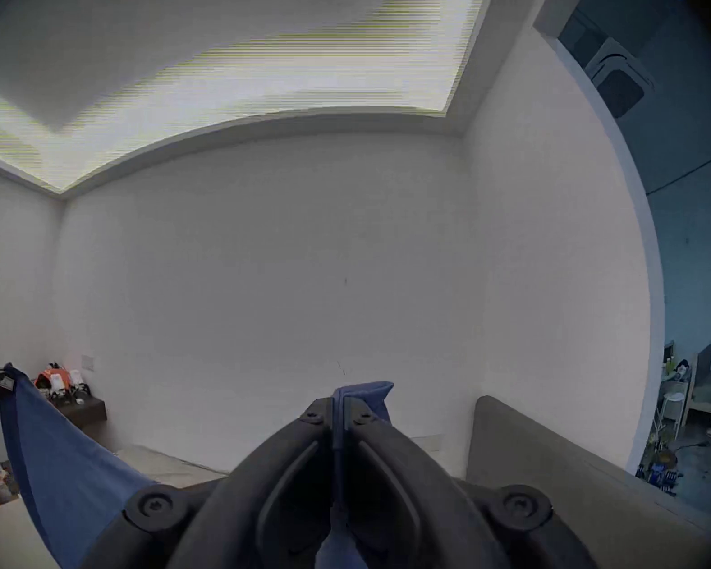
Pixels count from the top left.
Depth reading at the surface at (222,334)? 111.1 cm
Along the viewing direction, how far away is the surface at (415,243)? 117.6 cm
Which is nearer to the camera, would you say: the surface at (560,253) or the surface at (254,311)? the surface at (560,253)
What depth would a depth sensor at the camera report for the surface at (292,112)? 112.7 cm
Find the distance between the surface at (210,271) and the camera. 115.1 cm
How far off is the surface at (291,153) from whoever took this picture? 123.9 cm
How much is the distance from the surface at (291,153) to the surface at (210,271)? 75.2 cm
